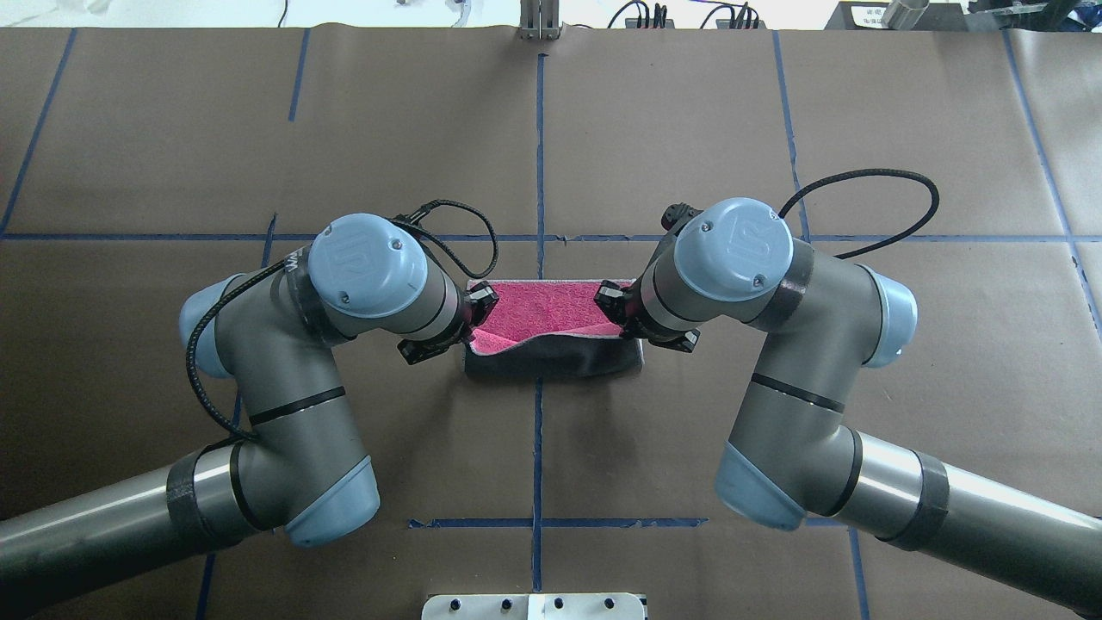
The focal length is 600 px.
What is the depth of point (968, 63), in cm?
102.2
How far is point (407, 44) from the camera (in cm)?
102.2
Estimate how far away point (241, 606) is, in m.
0.715
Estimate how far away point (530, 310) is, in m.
0.850
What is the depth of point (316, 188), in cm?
92.4
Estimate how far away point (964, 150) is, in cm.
95.5
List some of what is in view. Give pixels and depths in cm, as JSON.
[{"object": "metal cup", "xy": [900, 15], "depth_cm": 107.9}, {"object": "aluminium frame post", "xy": [539, 19], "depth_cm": 99.2}]
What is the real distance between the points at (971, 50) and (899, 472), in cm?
91.9
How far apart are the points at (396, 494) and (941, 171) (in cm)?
94.1
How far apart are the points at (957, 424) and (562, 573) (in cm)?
55.7
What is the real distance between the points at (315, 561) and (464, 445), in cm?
22.4
